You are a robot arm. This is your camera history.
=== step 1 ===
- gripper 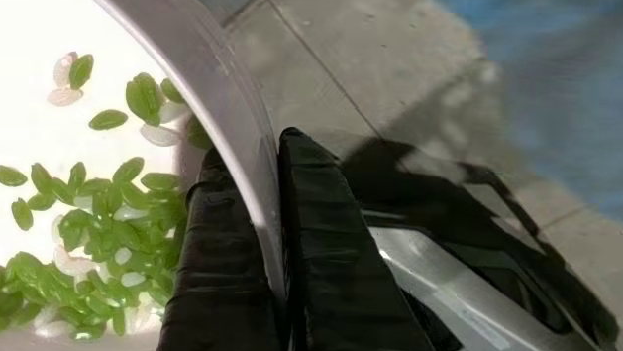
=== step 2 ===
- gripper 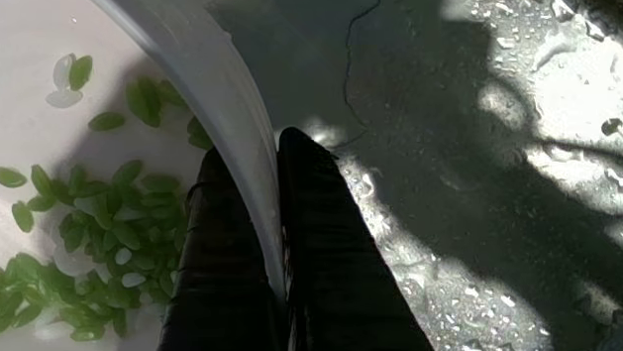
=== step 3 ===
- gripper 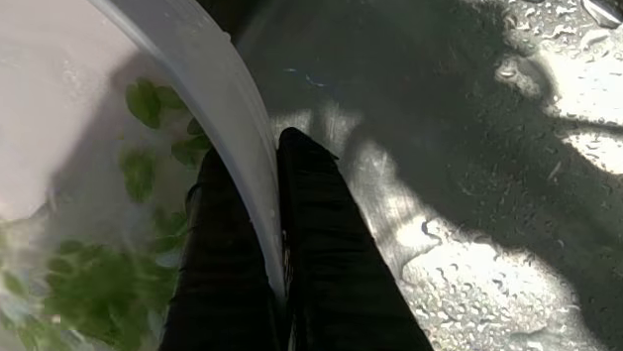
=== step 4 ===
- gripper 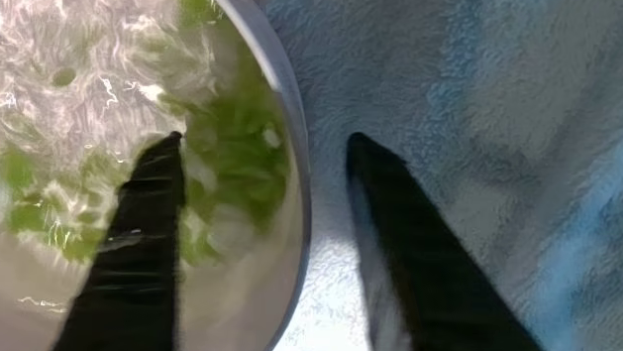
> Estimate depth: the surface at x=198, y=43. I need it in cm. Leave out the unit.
13.4
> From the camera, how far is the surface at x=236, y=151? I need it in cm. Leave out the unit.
13.8
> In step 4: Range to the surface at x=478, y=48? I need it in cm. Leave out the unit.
14.0
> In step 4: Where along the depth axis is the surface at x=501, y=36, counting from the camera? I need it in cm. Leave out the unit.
13.9
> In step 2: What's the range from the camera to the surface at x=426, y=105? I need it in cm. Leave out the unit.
39.5
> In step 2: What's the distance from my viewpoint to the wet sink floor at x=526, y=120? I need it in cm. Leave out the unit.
38.4
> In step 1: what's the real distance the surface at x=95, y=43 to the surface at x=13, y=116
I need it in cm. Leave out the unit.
2.8
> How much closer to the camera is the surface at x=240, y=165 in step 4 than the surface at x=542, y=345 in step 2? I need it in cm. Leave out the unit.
26.3
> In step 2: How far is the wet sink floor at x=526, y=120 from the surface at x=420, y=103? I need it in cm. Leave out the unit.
5.9
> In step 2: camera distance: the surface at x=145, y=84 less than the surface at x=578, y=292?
yes
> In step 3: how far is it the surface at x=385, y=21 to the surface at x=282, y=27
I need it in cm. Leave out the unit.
6.5
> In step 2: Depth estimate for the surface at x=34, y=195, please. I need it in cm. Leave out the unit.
15.1
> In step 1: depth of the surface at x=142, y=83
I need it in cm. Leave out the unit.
13.2
